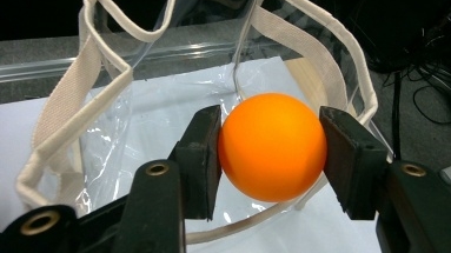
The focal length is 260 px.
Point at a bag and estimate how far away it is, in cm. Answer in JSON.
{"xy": [243, 41], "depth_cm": 31.4}
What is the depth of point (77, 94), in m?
0.213
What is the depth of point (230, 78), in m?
0.432
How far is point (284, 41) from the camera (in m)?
0.282
